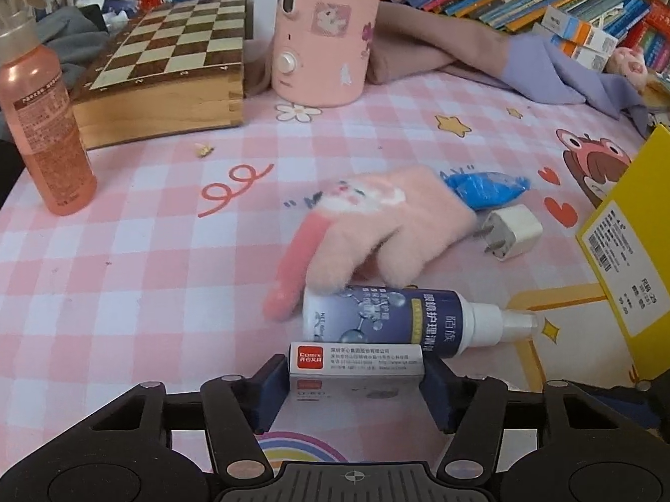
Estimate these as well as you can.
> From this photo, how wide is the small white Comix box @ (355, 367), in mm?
around 12 mm
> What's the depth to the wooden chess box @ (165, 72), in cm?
around 22.1 cm
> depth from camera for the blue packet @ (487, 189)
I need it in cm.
around 22.0 cm
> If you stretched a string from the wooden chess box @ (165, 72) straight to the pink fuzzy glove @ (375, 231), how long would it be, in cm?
around 20.3 cm
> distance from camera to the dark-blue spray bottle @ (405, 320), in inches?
around 6.1 in
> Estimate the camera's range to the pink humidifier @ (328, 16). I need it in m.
around 0.228 m
